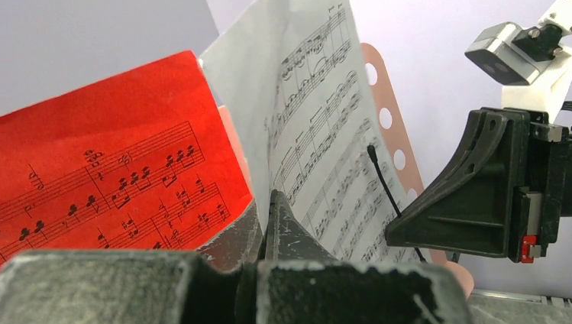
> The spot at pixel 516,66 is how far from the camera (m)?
0.214
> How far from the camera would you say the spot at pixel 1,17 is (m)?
0.496
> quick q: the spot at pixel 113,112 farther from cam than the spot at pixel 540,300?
no
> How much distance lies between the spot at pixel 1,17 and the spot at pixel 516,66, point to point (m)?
0.670
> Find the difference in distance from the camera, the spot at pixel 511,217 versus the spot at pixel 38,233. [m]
0.087
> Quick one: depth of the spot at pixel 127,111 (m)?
0.142
